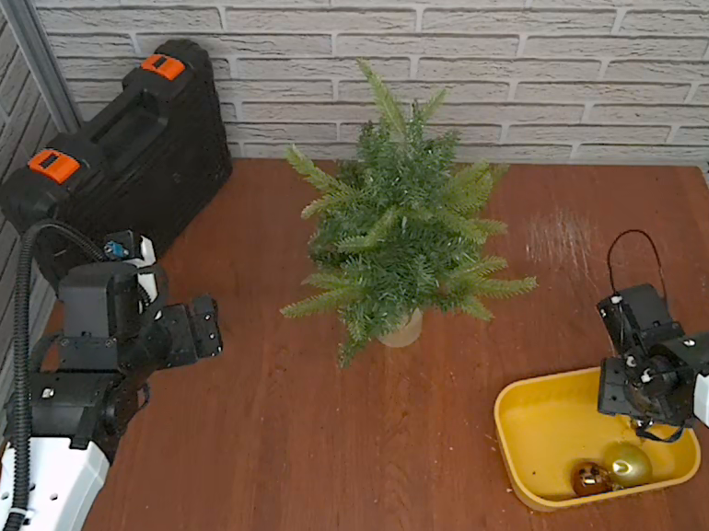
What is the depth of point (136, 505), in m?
0.849
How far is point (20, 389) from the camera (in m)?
0.481
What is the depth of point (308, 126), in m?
1.222
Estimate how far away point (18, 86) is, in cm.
104.2
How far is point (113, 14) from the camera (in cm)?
103.6
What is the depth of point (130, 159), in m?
0.919
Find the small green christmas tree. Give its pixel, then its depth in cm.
(391, 237), 82.8 cm
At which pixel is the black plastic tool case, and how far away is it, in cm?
(144, 160), 93.5 cm
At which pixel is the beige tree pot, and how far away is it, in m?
(411, 330), 0.970 m
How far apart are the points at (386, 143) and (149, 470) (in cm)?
53.8
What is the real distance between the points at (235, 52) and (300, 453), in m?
0.638
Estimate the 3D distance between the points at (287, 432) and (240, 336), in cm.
17.1
